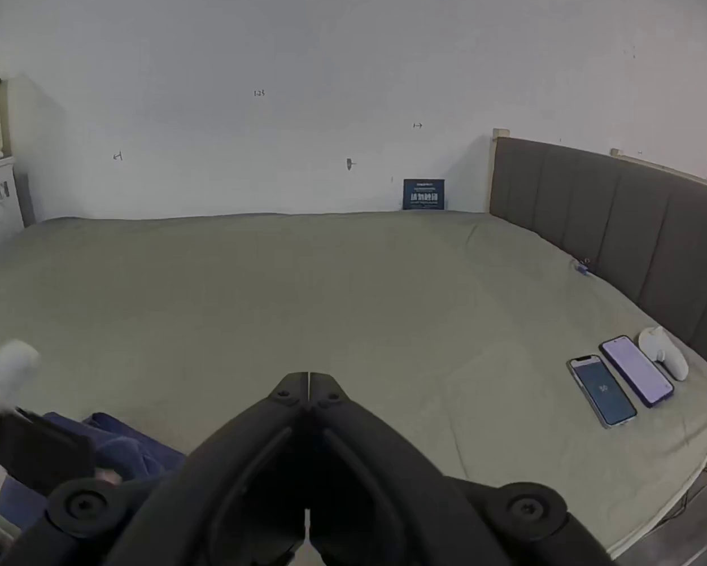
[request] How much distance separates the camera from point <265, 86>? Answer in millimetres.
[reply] 982 millimetres
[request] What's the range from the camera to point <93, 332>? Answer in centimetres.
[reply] 45.3 centimetres
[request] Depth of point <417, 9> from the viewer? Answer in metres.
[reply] 0.904 metres
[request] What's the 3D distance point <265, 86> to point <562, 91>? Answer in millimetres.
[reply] 1306 millimetres
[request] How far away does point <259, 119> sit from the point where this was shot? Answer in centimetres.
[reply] 103.6 centimetres
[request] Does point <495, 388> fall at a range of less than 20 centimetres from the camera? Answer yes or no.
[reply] no
